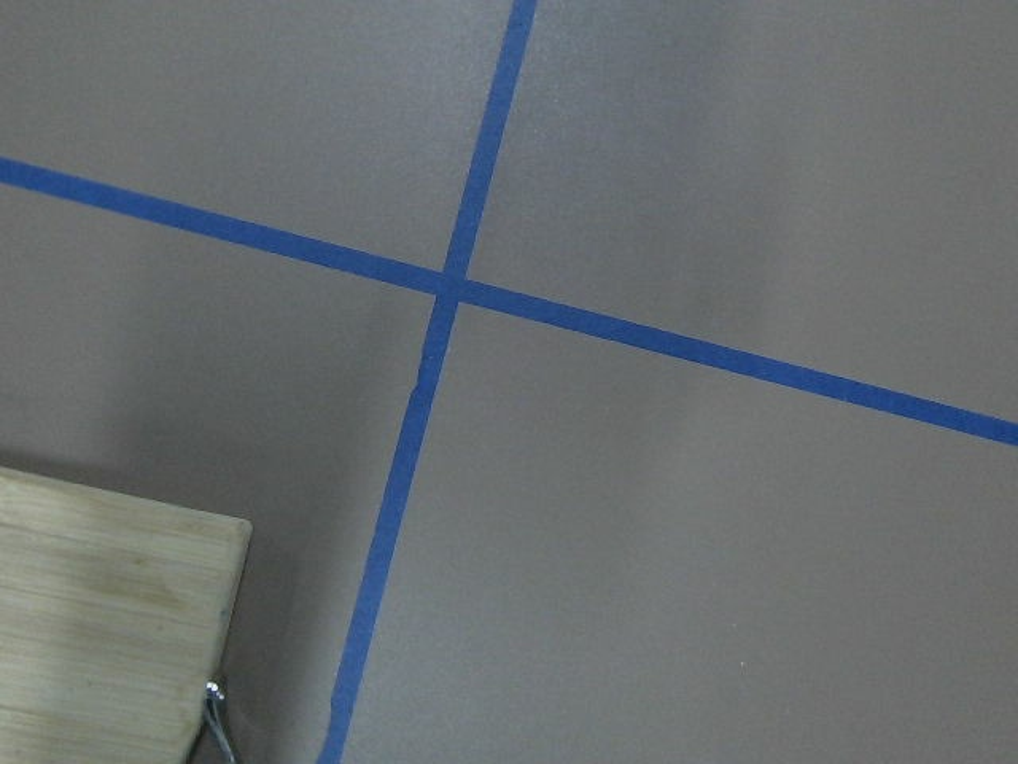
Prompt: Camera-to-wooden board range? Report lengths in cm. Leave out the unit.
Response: 28.4

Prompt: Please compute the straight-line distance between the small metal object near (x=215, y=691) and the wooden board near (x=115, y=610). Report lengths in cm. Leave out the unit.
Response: 5.0

